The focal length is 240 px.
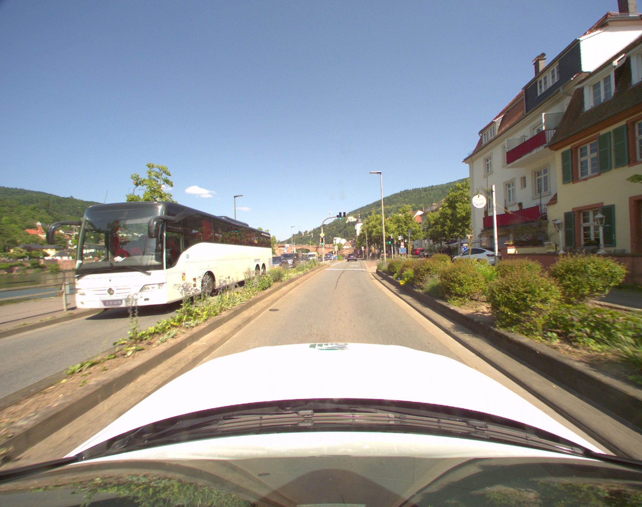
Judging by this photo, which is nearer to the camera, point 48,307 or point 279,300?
point 279,300

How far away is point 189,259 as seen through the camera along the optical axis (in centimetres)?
797

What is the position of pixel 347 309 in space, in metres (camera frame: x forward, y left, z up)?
(6.56, -0.60, -1.54)

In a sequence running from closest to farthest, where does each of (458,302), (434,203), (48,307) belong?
(458,302) → (48,307) → (434,203)

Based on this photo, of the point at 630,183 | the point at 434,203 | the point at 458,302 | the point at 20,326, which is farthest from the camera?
the point at 434,203

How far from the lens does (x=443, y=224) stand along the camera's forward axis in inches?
1592

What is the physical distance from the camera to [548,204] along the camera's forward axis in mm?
13813

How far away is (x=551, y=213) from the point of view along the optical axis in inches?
538

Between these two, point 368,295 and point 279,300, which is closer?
point 279,300

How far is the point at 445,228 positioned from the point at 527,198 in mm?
22785

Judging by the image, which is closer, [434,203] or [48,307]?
[48,307]

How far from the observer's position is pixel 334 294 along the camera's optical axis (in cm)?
871

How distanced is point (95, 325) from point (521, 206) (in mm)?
24572

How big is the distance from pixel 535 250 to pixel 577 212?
122 inches

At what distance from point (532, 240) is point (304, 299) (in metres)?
13.5

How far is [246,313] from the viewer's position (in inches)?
226

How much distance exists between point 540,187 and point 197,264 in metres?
21.7

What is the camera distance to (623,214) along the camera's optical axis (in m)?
10.4

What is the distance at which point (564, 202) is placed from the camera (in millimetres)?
12912

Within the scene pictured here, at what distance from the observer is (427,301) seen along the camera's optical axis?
257 inches

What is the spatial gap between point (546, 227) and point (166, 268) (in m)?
19.0

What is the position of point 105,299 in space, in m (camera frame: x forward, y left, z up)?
(6.51, 5.97, -1.28)

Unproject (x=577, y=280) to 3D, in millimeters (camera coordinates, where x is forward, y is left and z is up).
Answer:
(4509, -4740, -523)
